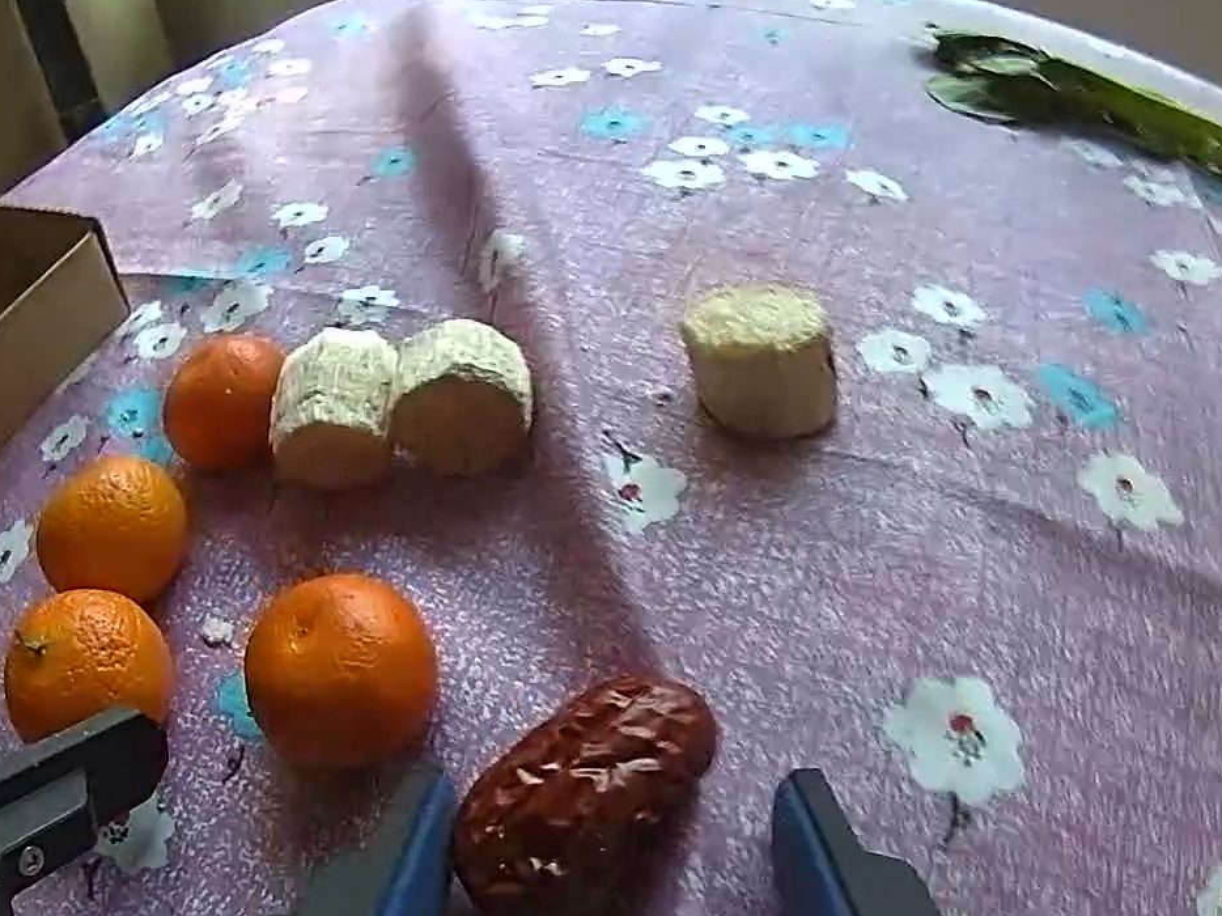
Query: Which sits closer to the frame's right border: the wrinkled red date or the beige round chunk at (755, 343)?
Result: the beige round chunk
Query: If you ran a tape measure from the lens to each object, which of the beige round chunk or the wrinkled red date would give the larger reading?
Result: the beige round chunk
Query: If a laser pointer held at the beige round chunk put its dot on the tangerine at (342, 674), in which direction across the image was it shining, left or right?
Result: left
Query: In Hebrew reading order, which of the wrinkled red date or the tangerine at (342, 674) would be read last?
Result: the tangerine
